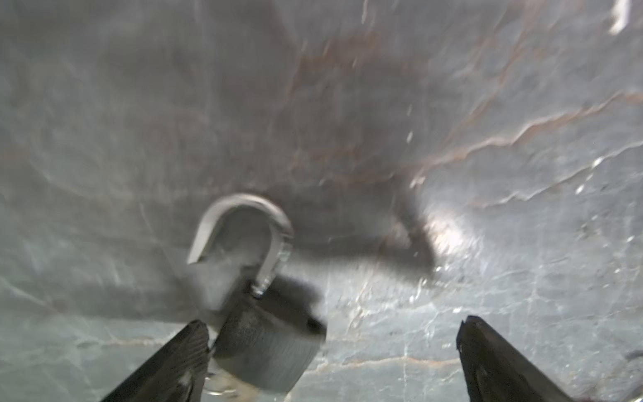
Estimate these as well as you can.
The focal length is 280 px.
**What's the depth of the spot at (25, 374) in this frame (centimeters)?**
11.2 centimetres

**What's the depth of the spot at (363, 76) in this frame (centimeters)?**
7.3 centimetres

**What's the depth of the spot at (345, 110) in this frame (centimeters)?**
7.7 centimetres

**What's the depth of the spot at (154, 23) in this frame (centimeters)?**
6.5 centimetres

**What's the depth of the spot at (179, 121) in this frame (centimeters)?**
7.6 centimetres

